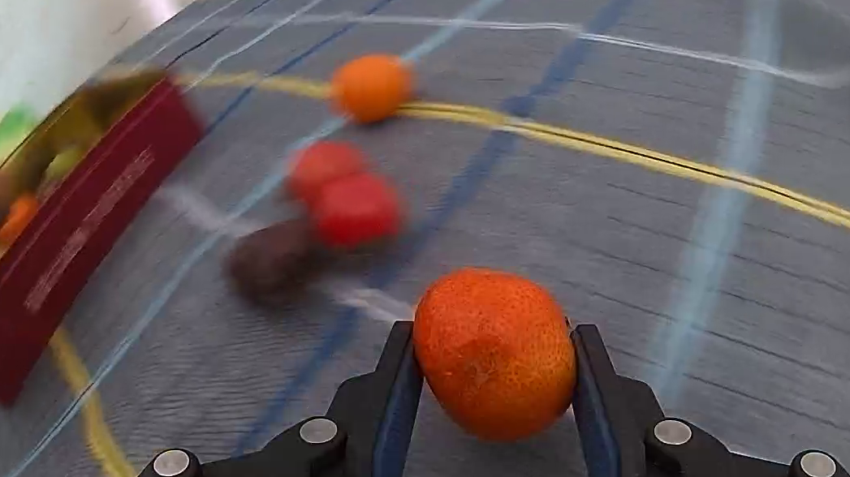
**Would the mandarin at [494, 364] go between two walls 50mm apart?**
Yes.

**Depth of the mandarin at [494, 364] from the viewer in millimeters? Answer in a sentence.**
The mandarin at [494, 364] appears at a camera distance of 91mm.

